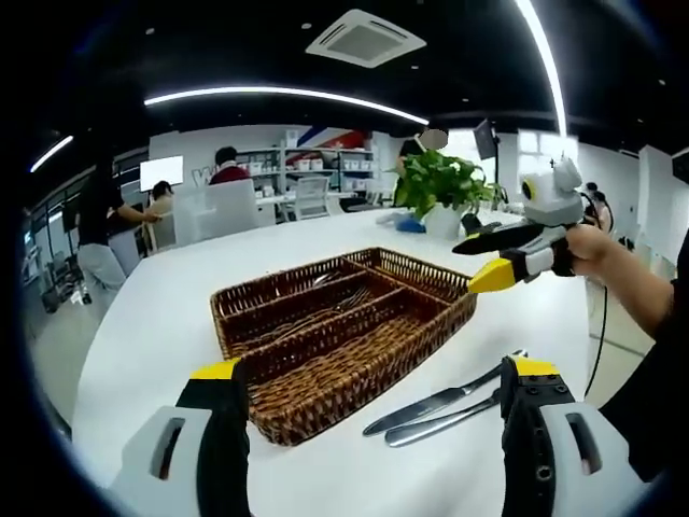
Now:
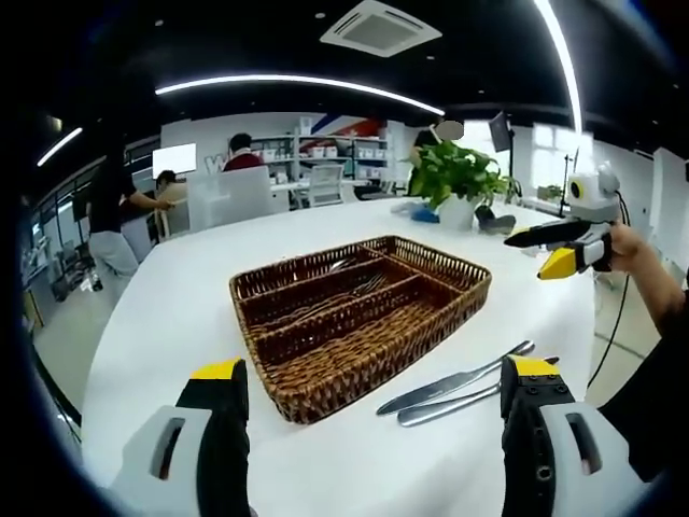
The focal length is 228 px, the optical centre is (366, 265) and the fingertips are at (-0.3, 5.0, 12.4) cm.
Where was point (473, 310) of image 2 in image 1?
[461, 322]
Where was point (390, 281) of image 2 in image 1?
[374, 295]
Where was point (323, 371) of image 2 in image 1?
[306, 390]
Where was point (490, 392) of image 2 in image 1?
[482, 406]
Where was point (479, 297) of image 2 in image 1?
[468, 308]
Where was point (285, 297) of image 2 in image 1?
[266, 314]
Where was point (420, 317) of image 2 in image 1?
[406, 331]
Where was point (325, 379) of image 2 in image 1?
[305, 401]
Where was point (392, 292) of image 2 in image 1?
[376, 306]
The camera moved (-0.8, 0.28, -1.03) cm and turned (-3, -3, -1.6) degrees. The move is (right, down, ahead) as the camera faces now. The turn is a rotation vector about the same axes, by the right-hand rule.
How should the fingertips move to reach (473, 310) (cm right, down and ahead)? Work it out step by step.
Same point in image 1: (461, 322)
Lens distortion: small
Corrected for the turn = (461, 322) rotated by (3, 3, 1.6) degrees = (473, 313)
Parallax in y = 313 - 310 = 3 px, too small to triangulate
Depth by eye ≈ 30.7 cm
Right of the camera ≈ 15.8 cm
Down from the camera ≈ 6.8 cm
Offset = (right, down, depth) - fingertips = (15.8, 6.8, 30.7) - (-0.3, 5.0, 12.4) = (16.1, 1.8, 18.3) cm
Between the fingers? no
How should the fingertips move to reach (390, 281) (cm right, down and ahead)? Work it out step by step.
Same point in image 1: (374, 295)
Lens distortion: small
Corrected for the turn = (374, 295) rotated by (3, 3, 1.6) degrees = (385, 283)
Parallax in x = 385 - 390 = -5 px, too small to triangulate
Depth by eye ≈ 38.5 cm
Right of the camera = (x - centre x) · depth / focal length = (390 - 366) · 38.5 / 228 = 4.1 cm
Down from the camera = (y - centre y) · depth / focal length = (281 - 265) · 38.5 / 228 = 2.7 cm
Offset = (right, down, depth) - fingertips = (4.1, 2.7, 38.5) - (-0.3, 5.0, 12.4) = (4.4, -2.3, 26.1) cm
Between the fingers? no
